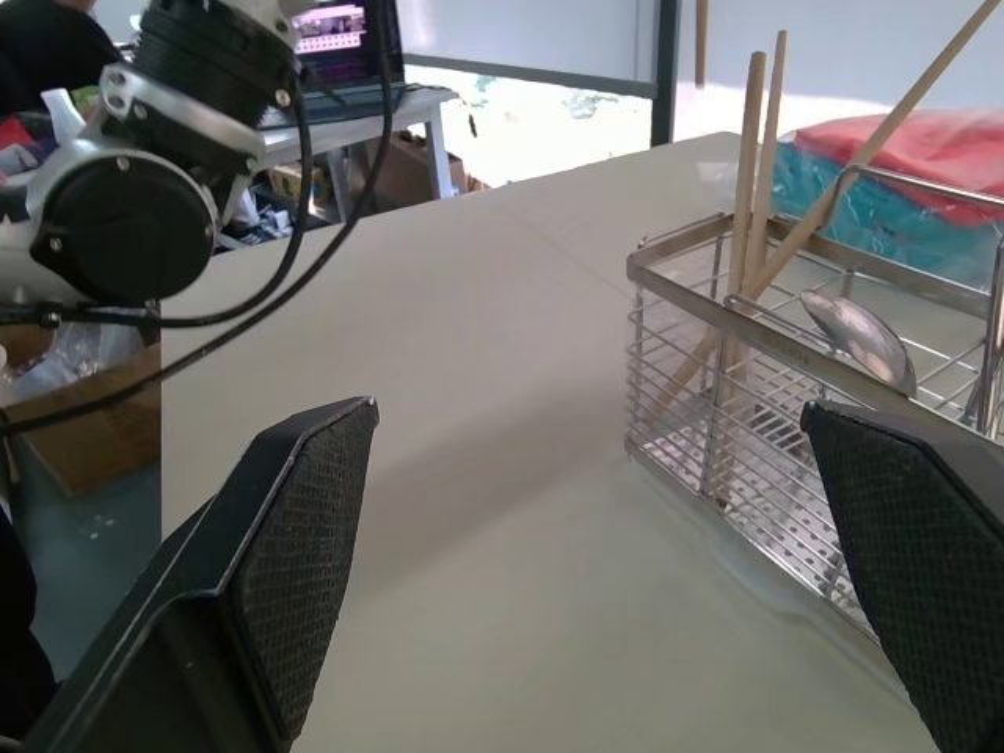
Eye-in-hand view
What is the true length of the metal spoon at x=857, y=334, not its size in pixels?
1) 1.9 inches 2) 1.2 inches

1

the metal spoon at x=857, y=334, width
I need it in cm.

1.6 centimeters.

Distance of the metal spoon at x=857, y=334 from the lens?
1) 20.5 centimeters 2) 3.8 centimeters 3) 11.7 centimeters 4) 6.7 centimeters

1

